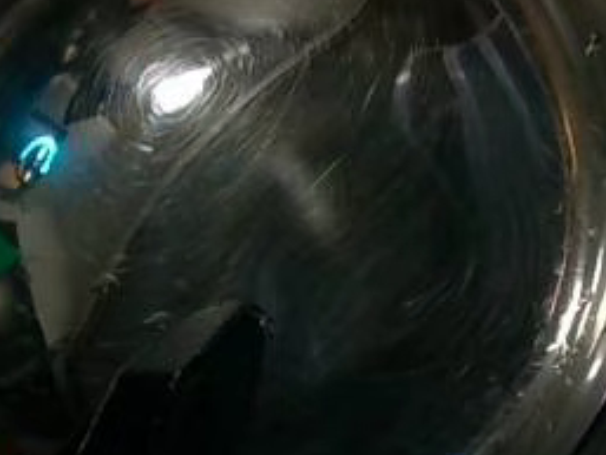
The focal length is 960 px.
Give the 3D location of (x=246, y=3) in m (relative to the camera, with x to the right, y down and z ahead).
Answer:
(-0.011, -0.044, 0.192)

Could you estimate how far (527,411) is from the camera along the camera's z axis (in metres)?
0.140

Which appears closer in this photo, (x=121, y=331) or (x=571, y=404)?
(x=571, y=404)

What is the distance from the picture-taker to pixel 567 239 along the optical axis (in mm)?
146

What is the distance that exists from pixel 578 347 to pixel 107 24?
0.118m

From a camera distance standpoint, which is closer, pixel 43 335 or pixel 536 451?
pixel 536 451

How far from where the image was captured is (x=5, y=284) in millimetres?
192

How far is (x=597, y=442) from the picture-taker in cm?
12.0

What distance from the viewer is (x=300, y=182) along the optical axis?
0.583 ft

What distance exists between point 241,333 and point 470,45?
0.248ft

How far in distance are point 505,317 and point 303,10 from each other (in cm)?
7.4

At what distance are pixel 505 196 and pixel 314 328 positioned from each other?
0.131 ft

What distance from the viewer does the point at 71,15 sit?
0.205 m

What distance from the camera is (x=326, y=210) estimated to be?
17.4cm

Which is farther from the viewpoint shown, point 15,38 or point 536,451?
point 15,38

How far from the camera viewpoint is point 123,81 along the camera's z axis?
19.9 cm

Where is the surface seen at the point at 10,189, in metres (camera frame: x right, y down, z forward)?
(-0.056, -0.007, 0.200)

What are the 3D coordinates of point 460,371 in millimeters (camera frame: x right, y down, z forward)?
(25, 23, 153)

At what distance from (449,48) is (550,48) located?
0.021 m

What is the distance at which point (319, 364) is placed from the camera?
0.164 m

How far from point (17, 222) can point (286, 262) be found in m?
0.057
